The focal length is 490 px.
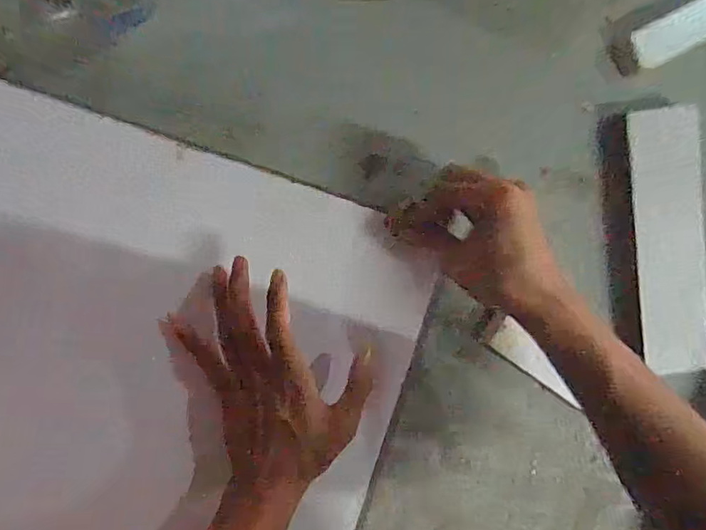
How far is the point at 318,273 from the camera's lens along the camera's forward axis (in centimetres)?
39.3

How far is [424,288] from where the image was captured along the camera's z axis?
40.1 centimetres

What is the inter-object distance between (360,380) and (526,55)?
30.4 centimetres

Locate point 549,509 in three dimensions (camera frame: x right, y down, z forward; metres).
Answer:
(0.187, 0.236, 0.477)

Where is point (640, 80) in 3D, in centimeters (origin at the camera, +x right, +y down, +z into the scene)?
(24.7, -15.9, 44.4)

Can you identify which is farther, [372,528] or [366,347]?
[372,528]

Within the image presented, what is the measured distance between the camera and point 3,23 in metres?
0.313

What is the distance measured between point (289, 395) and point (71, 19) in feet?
1.012

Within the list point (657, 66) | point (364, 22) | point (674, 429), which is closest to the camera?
point (674, 429)

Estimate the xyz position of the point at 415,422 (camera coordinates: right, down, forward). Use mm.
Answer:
(54, 140, 434)

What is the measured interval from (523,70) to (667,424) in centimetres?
29.3

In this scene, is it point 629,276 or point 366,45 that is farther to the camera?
point 629,276

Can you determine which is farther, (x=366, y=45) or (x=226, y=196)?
(x=366, y=45)

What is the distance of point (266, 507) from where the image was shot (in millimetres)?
334

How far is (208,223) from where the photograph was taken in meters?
0.362

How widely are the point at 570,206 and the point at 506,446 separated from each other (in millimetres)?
227

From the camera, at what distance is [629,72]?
0.437 m

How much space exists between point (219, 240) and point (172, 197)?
46mm

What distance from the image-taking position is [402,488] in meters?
0.438

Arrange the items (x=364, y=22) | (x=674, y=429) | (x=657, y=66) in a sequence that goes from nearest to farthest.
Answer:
(x=674, y=429) < (x=364, y=22) < (x=657, y=66)

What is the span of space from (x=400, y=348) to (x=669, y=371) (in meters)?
0.258

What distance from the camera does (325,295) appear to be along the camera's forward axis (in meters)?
0.396

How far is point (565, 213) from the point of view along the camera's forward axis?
0.445 m
